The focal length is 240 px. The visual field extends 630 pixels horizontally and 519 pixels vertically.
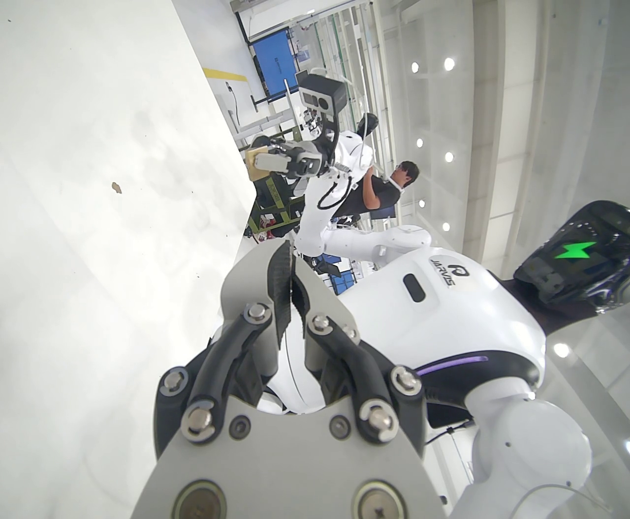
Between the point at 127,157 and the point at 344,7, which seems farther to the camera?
the point at 344,7

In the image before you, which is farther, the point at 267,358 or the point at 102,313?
the point at 102,313

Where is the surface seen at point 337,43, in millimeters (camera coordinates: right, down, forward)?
(839, -4593, 4705)

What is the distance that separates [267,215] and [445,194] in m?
4.32

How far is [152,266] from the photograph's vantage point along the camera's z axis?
30.0cm

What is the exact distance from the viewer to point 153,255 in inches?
12.07

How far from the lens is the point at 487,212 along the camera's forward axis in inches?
153.44

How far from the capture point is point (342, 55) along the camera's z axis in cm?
486.6

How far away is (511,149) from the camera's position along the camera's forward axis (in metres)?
3.25

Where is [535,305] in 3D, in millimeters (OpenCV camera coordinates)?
(438, 81, 406)

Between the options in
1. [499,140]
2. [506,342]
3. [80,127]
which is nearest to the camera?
[80,127]

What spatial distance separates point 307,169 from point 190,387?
344mm

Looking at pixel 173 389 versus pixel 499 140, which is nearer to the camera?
pixel 173 389

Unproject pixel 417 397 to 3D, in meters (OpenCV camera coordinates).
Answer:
(0.036, 0.040, 0.068)

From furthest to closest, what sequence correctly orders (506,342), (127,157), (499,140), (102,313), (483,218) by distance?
(483,218) → (499,140) → (506,342) → (127,157) → (102,313)

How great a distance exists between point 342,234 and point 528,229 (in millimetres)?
4542

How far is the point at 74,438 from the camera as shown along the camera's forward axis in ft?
0.53

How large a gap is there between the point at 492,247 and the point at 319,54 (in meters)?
5.31

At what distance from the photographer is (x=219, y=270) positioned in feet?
1.52

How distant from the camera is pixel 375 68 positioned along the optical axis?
4.79 m

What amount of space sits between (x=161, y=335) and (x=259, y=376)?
24.8 cm

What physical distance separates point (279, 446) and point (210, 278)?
1.322 feet

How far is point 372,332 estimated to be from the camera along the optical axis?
1.368ft
